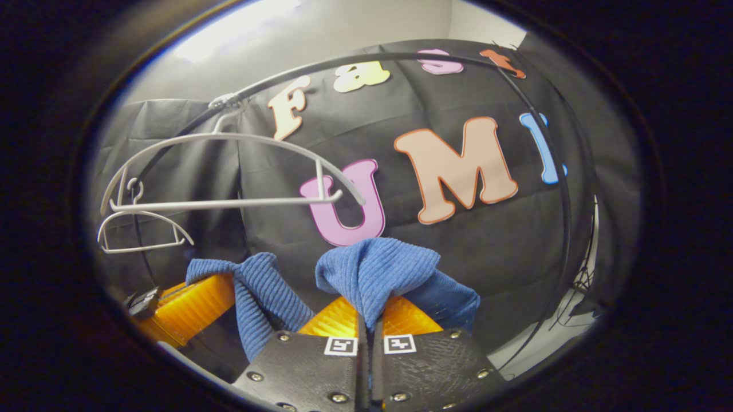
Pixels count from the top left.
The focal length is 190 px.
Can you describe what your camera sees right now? Through a round, fisheye view, I see my gripper with orange fingers holding a blue ribbed cloth, and another orange gripper finger to the left. Pale hangers hang from a black rail on the left. Behind them is a black sheet decorated with colourful letters.
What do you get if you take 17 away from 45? 28
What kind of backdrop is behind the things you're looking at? A black fabric sheet with large coloured letters on it hangs behind everything.
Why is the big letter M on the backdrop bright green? The letter M isn't green; it's a brownish-orange colour.
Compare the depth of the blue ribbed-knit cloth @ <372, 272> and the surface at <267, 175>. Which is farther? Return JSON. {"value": "surface at <267, 175>"}
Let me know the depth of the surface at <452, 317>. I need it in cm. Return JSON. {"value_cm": 12.4}
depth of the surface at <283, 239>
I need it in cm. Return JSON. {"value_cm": 61.7}
